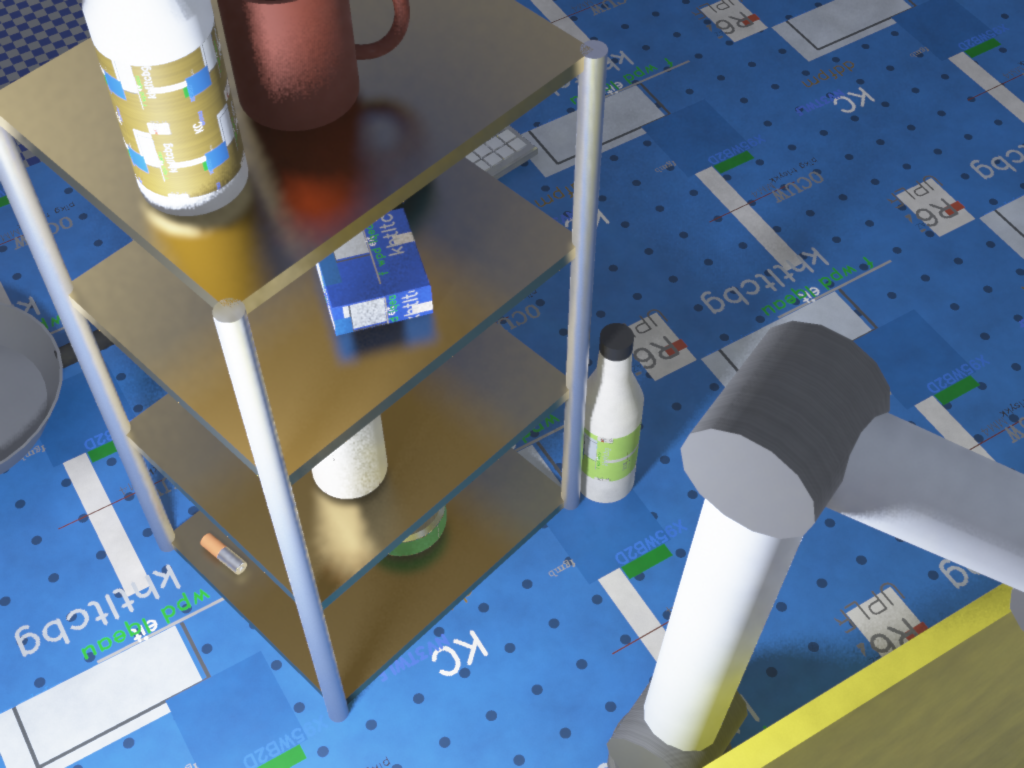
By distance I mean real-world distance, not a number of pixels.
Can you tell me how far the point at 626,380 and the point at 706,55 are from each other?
0.687 metres

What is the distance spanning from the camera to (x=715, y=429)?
723 millimetres

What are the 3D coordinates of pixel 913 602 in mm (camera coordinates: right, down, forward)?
(380, 207, 1311)

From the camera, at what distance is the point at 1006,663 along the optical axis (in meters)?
1.119

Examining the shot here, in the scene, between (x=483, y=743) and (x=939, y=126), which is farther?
(x=939, y=126)

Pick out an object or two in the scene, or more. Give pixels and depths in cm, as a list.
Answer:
- box [376, 277]: 100.3 cm
- battery [223, 553]: 131.6 cm

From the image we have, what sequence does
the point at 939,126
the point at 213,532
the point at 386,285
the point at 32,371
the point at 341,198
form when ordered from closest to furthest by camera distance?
the point at 341,198 → the point at 386,285 → the point at 213,532 → the point at 32,371 → the point at 939,126

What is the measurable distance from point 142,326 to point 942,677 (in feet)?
2.118

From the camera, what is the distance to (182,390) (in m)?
0.984

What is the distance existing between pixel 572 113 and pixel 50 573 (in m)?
0.822

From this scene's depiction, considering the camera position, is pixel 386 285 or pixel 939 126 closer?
pixel 386 285

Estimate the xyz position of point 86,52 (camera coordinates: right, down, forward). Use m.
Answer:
(-0.282, -0.219, 0.915)

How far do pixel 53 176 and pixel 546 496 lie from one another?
0.739m

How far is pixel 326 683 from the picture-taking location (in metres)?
1.176

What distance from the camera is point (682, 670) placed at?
983 millimetres

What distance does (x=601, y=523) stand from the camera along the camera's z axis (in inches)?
53.69

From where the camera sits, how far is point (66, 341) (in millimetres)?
1502

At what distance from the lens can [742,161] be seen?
165.6 cm
